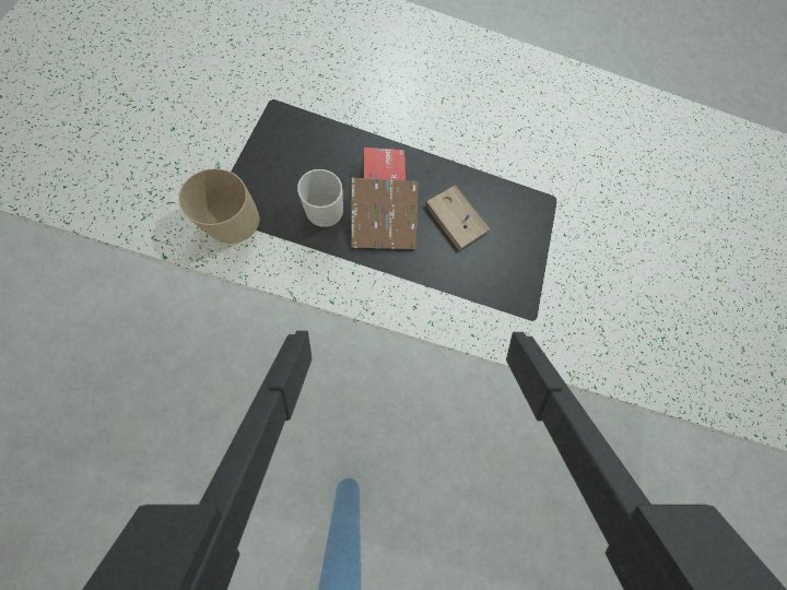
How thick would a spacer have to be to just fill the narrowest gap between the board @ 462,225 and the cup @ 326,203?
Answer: Around 13.7 cm.
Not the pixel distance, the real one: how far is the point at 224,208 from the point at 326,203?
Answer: Around 15.5 cm.
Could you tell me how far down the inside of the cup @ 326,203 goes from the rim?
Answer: Around 5.7 cm.
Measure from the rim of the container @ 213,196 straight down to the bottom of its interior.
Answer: Around 6.2 cm.
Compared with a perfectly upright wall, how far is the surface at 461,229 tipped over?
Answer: Around 87 degrees.
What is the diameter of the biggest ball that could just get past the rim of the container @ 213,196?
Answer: Around 8.2 cm.
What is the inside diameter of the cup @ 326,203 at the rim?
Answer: Around 5.8 cm.
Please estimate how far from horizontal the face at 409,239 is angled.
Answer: Around 22 degrees.
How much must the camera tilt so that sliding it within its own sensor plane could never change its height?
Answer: Around 16 degrees.
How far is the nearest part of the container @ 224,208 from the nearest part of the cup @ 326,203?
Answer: Around 6.7 cm.
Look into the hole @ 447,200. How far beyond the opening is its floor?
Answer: Around 0.4 cm.
